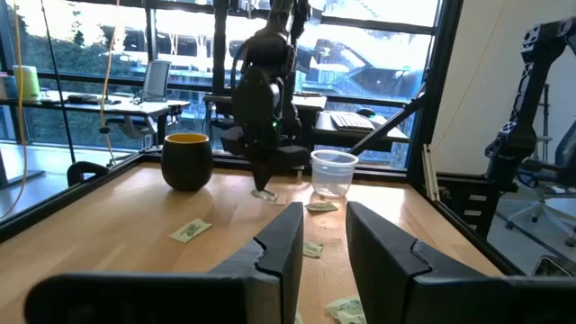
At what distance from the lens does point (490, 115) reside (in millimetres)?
2921

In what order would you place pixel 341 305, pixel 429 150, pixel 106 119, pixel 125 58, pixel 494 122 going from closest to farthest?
pixel 341 305
pixel 429 150
pixel 106 119
pixel 494 122
pixel 125 58

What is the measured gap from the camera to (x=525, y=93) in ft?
2.237

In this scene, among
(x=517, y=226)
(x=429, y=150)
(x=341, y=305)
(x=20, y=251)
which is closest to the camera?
(x=341, y=305)

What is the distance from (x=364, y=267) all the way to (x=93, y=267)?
1.301 feet

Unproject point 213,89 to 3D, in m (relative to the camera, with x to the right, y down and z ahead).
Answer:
(-0.294, -0.289, 1.114)

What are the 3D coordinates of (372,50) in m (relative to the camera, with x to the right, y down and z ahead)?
(0.907, -1.271, 3.229)

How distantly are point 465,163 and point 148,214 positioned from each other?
3.311 metres

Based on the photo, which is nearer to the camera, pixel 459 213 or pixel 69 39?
pixel 459 213

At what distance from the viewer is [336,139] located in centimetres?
105.7

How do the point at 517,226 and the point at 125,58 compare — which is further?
the point at 125,58

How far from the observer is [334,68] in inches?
129.22

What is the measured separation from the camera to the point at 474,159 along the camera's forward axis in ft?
9.992

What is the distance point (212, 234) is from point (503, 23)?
133.17 inches

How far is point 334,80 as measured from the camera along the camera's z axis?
331.8 cm

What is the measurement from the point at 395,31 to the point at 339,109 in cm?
102.0

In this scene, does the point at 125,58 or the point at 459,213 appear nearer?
the point at 459,213

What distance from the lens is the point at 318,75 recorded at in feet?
10.831

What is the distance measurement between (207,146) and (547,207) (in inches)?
107.86

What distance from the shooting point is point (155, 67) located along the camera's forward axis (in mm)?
2710

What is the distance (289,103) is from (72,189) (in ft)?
1.562

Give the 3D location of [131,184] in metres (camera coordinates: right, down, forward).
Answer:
(-0.338, 0.040, 0.618)

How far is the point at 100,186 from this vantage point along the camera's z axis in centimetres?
59.3
